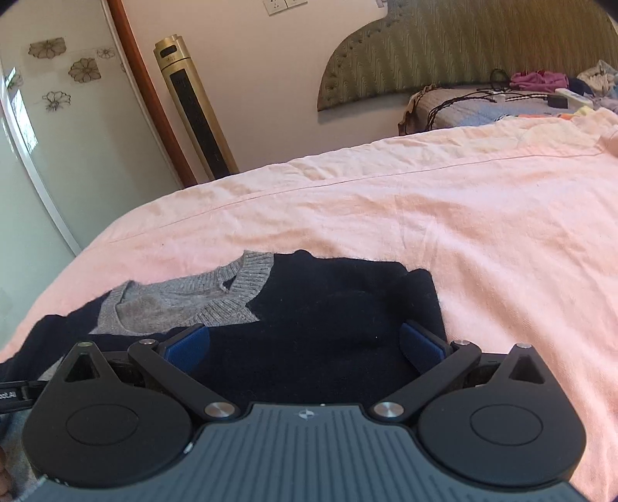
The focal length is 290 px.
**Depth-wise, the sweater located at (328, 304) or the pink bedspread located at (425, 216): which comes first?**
sweater

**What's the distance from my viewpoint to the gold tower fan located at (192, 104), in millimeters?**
895

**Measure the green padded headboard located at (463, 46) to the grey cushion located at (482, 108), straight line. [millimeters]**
560

